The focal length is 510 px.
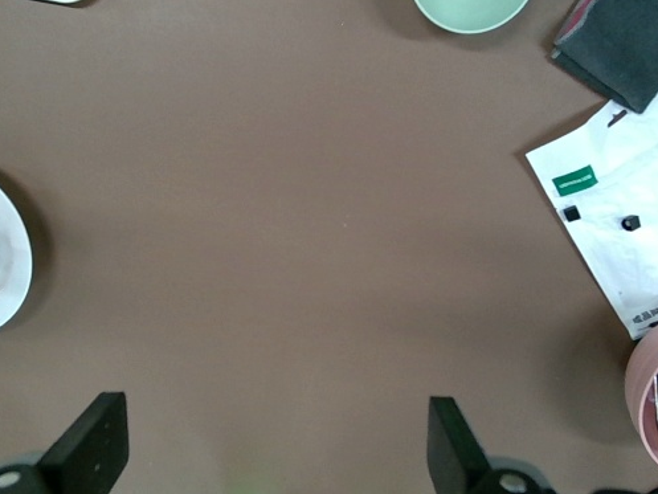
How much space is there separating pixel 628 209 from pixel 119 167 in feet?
1.83

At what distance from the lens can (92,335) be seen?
62.3cm

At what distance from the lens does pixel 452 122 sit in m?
0.54

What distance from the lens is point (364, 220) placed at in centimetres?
57.3

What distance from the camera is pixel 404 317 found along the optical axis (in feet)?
1.99

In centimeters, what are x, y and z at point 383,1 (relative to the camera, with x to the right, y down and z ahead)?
(5.5, -24.7, 50.5)

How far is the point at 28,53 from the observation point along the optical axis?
52.6cm

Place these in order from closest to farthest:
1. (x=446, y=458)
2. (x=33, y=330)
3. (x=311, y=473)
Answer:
(x=446, y=458), (x=33, y=330), (x=311, y=473)

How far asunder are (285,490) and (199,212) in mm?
384

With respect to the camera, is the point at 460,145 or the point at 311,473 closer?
the point at 460,145

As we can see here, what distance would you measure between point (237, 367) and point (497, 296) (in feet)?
1.05

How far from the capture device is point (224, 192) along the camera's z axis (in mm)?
566

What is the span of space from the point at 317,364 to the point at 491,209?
273mm

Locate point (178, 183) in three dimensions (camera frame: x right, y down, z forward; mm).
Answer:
(-168, -71, 564)

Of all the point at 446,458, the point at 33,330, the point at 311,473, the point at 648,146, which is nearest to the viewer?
the point at 446,458

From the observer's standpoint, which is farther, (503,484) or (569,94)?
(569,94)

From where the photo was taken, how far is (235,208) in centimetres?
57.2

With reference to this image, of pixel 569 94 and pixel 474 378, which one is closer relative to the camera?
pixel 569 94

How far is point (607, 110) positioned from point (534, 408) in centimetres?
35.7

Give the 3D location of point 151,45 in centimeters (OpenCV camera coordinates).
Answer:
(-18.6, -21.1, 52.1)

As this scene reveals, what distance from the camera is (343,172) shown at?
1.828 ft

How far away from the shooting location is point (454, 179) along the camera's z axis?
557mm

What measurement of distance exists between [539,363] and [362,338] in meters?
0.21
